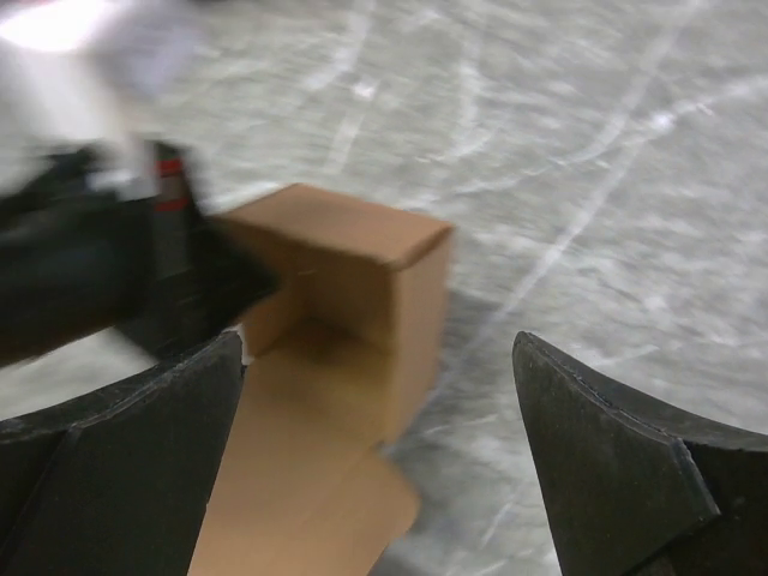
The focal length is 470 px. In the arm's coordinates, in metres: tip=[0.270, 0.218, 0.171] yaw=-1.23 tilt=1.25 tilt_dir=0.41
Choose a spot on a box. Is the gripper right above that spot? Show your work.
Box: pixel (313, 450)
Going straight down, the gripper lands at: (441, 405)
Offset right in the picture ≈ -0.064 m
Offset up in the picture ≈ -0.029 m
Picture right, in the arm's axes = (cos(yaw), sin(yaw)) = (cos(-1.23), sin(-1.23)) = (0.334, -0.942)
Picture up, in the arm's axes = (-sin(yaw), cos(yaw)) = (0.942, 0.334)
Move = offset right × picture right + offset up × picture up = -0.064 × (0.334, -0.942) + (-0.029) × (0.942, 0.334) = (-0.049, 0.051) m
Target = tip + move = (0.270, 0.218) + (-0.049, 0.051) = (0.221, 0.269) m
Length of the move = √((-0.049)² + 0.051²) = 0.071 m
Lined up (within 0.02 m)? 0.071 ≥ 0.02, so no
